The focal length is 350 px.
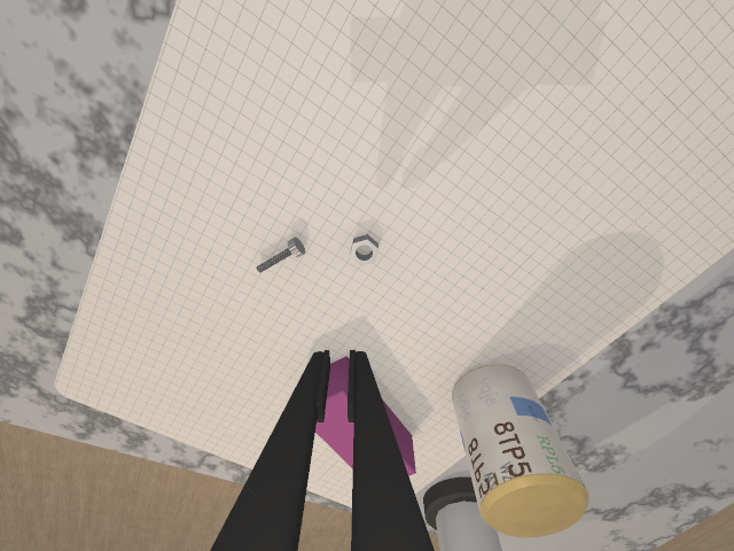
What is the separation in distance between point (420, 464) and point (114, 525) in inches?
87.43

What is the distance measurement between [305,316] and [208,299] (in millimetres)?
82

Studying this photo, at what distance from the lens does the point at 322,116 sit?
0.740 feet

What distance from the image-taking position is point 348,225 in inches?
10.27

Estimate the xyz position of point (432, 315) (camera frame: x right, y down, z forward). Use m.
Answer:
(0.056, 0.033, 0.298)

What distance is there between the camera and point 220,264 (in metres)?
0.278

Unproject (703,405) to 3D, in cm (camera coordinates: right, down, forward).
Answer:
(33.0, 12.8, 34.5)

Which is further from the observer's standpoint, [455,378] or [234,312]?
[455,378]

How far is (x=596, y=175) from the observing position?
240 mm

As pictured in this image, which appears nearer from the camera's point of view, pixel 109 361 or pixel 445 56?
pixel 445 56

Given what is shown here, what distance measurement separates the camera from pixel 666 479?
1.322ft

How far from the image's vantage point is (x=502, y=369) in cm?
31.3

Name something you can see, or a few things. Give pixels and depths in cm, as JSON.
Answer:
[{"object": "can", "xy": [515, 455], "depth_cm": 24.4}, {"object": "bolt", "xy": [294, 248], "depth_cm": 25.6}, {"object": "nut", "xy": [367, 257], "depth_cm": 26.6}]

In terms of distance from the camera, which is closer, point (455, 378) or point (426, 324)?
point (426, 324)

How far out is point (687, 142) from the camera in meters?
0.230

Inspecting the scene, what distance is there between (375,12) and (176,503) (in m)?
2.154

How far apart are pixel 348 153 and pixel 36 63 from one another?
0.642 feet

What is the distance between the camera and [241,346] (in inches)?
12.52
